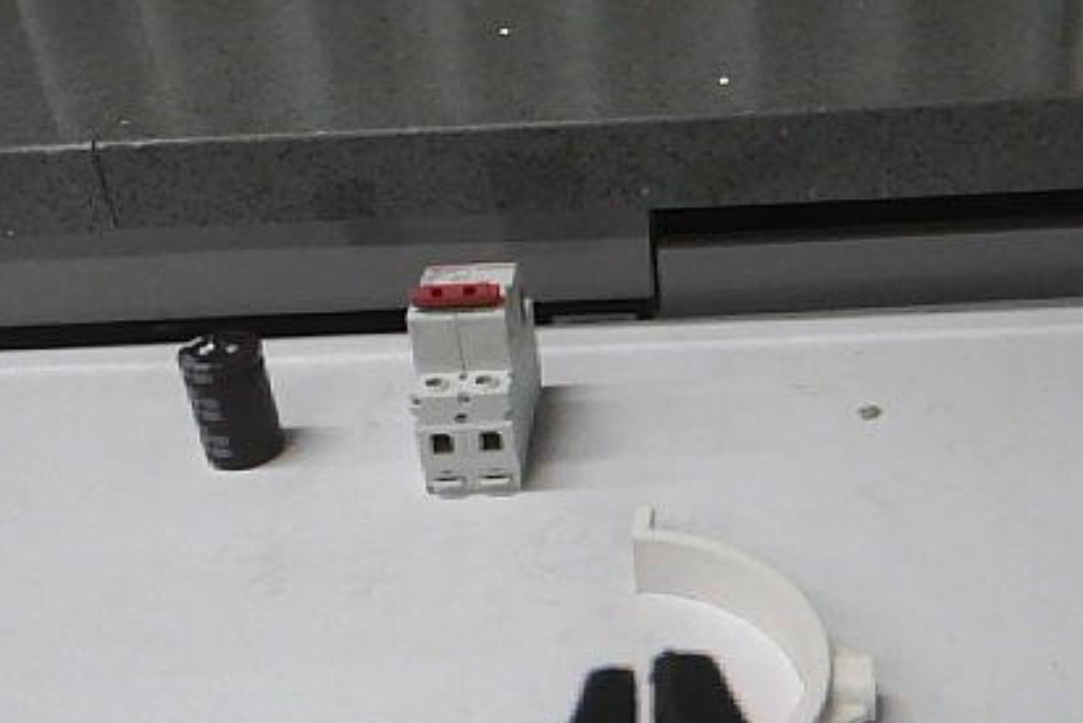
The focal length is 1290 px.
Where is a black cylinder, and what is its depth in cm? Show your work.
Position in the image: (224, 374)
Edge pixels: (214, 332), (248, 467)
Span in the image = √((248 - 214)² + (467 - 332)²) = 139 px
True span ≈ 5.3 cm
Distance from the camera = focal length · true span / span in the image = 1290 · 5.3 / 139 = 49.2 cm
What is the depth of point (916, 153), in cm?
52.6
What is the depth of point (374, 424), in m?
0.515
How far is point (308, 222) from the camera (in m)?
0.560
